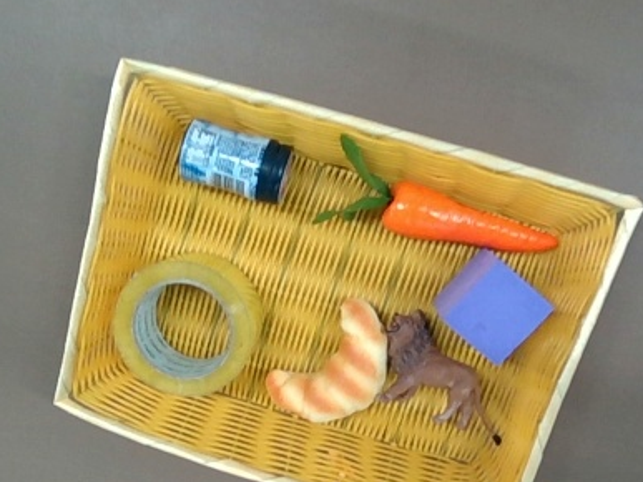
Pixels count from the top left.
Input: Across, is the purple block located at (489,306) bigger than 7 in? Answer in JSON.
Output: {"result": false}
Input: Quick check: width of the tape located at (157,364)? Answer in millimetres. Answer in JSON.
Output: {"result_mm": 116}
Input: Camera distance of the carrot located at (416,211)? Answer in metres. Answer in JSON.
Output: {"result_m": 0.494}
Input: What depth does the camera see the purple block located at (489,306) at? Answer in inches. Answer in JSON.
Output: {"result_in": 18.8}
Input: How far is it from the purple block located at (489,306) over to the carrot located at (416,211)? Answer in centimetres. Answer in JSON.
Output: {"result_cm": 9.1}
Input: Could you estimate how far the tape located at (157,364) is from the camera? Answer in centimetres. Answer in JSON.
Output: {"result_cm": 52.0}
